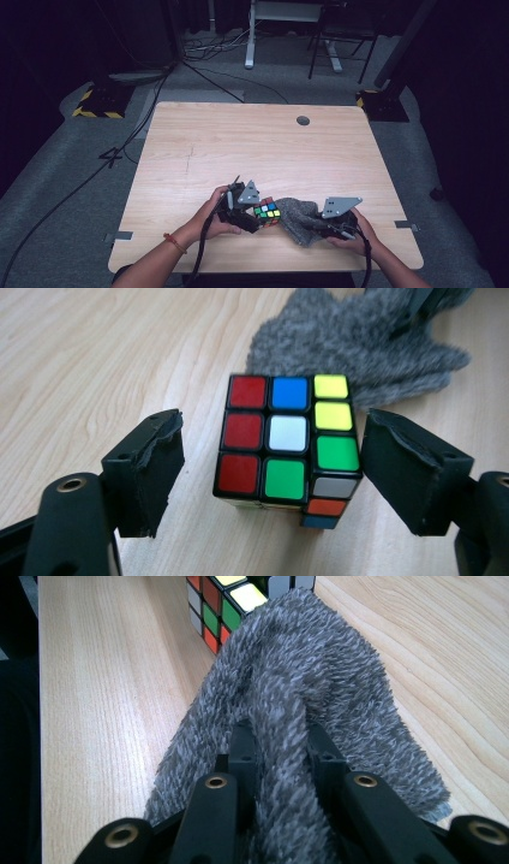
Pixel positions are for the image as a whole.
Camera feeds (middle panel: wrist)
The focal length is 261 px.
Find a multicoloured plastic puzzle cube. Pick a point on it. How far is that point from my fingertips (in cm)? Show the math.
Where the fingertips would meet: at (278, 447), depth ≈ 11.2 cm
Multicoloured plastic puzzle cube: at (288, 445), depth ≈ 9.8 cm
Forward = object depth - fingertip depth = 9.8 - 11.2 = -1.4 cm
Right of the fingertips ≈ 0.3 cm
Down from the fingertips ≈ -0.1 cm
Distance = sqrt(forward^2 + right^2 + down^2) = sqrt((-1.4)^2 + 0.3^2 + (-0.1)^2) = 1.4 cm
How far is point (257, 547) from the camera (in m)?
0.140
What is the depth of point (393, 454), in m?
0.078
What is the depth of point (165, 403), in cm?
19.1
